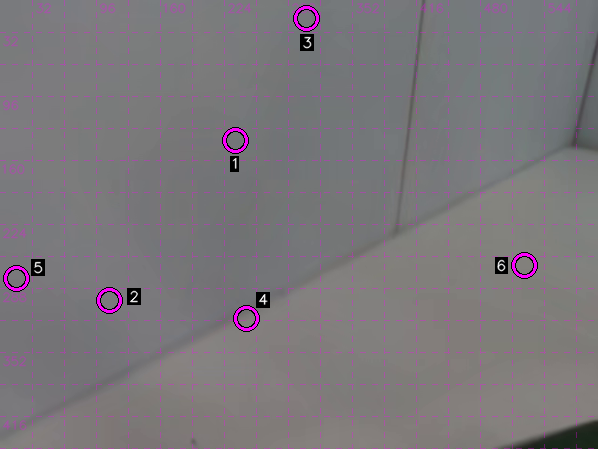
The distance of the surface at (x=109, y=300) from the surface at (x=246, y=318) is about 10 centimeters.
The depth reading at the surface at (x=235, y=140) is 31 centimeters.
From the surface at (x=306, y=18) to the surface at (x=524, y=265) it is 25 centimeters.
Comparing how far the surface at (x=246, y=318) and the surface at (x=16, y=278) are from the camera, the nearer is the surface at (x=16, y=278).
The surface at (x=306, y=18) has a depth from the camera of 32 centimeters.
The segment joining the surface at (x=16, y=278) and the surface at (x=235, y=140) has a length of 13 centimeters.
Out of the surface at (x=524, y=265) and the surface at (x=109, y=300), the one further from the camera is the surface at (x=524, y=265).
